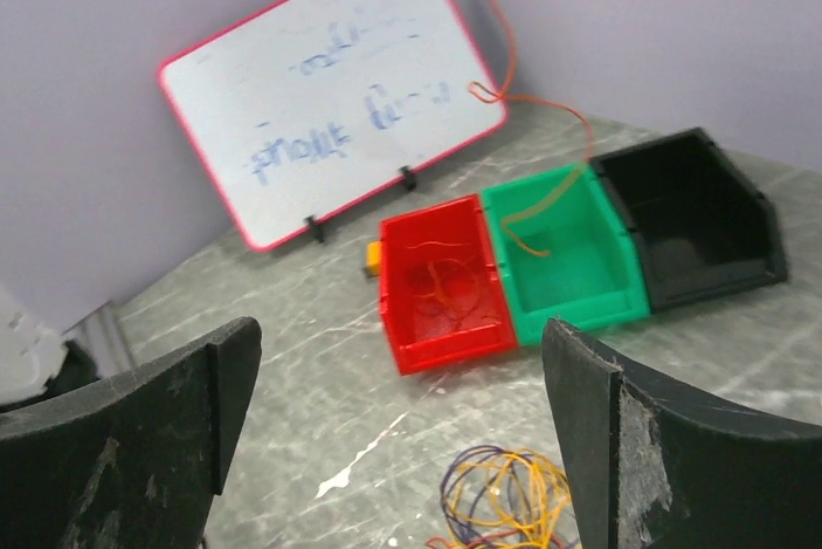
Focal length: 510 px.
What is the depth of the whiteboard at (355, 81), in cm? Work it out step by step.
Real size ~ 41.6 cm
Edges: (204, 162), (463, 25)
Size in the image = sqrt((463 - 204)**2 + (162 - 25)**2) = 293 px
Depth = focal length * real size / size in the image = 510 * 41.6 / 293 = 72.4 cm
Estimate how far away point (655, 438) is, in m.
0.078
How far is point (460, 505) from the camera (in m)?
0.423
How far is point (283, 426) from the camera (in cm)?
53.5
